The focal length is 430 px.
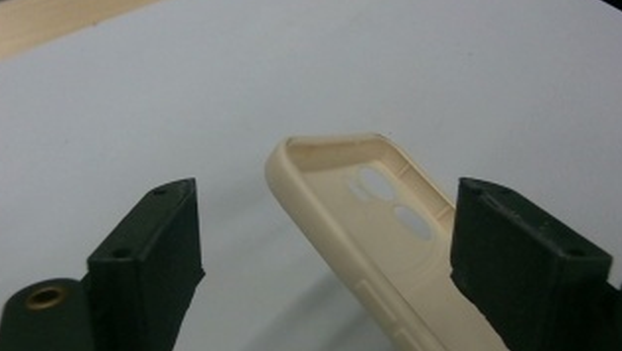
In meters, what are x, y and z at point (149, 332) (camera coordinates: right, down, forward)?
(-0.026, 0.025, 0.068)

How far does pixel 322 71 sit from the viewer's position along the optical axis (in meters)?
0.32

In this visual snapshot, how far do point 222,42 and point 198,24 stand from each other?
28 mm

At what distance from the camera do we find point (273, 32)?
0.33 m

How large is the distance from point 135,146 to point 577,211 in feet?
0.91

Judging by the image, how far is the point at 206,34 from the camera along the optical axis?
1.062ft

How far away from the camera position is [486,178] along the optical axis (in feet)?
0.92

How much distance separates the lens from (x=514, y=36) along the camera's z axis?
368mm

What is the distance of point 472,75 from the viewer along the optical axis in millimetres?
335

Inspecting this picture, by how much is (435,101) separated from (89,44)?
0.829ft

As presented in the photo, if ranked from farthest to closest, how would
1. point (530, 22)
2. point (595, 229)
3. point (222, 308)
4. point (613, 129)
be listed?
point (530, 22)
point (613, 129)
point (595, 229)
point (222, 308)

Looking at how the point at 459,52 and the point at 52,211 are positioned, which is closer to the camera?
the point at 52,211

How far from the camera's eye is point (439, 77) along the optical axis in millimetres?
328

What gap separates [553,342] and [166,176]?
21.6 centimetres

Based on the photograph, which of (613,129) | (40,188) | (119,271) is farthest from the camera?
(613,129)

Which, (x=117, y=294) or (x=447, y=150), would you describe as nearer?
(x=117, y=294)

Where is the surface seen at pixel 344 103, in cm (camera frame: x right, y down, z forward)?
(2.3, -5.0, 30.1)

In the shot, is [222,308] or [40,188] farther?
[40,188]

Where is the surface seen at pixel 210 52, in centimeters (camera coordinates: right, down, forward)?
(-7.5, -9.1, 31.3)

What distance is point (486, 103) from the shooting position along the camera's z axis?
319mm

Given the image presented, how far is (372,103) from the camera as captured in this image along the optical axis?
0.998 ft

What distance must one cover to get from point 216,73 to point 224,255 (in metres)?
0.14

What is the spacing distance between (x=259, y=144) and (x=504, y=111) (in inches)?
7.12
